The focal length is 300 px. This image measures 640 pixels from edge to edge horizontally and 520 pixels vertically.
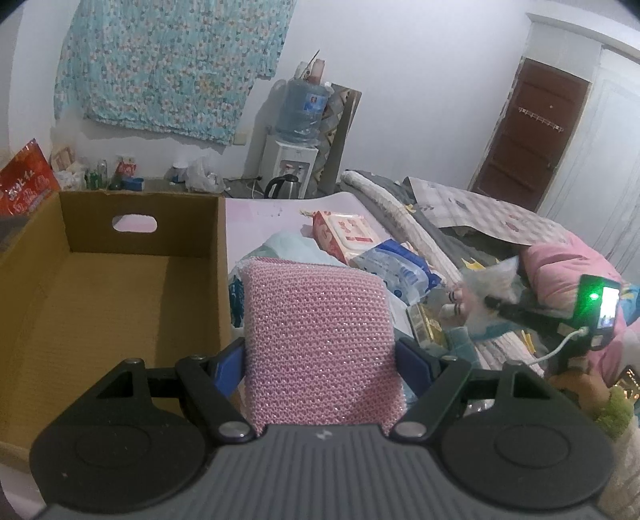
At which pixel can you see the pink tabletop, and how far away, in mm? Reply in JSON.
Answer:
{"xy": [272, 212], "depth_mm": 672}

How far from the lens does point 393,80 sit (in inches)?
70.34

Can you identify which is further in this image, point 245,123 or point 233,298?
point 245,123

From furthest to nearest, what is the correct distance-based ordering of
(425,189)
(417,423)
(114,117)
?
(114,117)
(425,189)
(417,423)

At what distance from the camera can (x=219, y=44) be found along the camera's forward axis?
1.263m

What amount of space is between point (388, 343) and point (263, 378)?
0.196 ft

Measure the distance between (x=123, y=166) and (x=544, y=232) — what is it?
2.177 meters

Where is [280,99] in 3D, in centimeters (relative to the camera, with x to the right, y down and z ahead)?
(-26.5, -108.8, 164.2)

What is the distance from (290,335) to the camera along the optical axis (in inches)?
5.09

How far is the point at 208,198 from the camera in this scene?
1.345 feet

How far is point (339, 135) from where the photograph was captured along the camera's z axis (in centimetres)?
182.7

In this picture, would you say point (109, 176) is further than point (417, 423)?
Yes

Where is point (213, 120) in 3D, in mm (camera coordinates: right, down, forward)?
(-665, -926, 1562)

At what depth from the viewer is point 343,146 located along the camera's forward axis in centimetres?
186.0

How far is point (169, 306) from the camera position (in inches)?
14.57

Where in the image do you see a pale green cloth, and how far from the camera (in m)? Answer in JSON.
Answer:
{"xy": [288, 248], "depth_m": 0.366}

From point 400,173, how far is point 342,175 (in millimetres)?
1654

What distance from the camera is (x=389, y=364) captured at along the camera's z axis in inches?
5.20

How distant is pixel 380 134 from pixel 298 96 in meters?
0.782

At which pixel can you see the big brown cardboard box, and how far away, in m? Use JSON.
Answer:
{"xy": [120, 288], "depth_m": 0.361}
